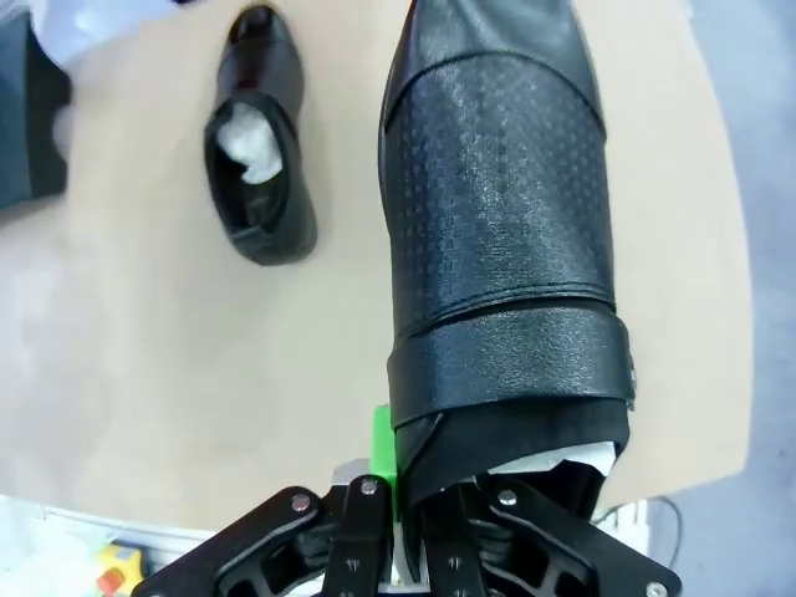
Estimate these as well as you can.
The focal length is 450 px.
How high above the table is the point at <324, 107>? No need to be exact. 0 millimetres
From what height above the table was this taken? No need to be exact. 390 millimetres
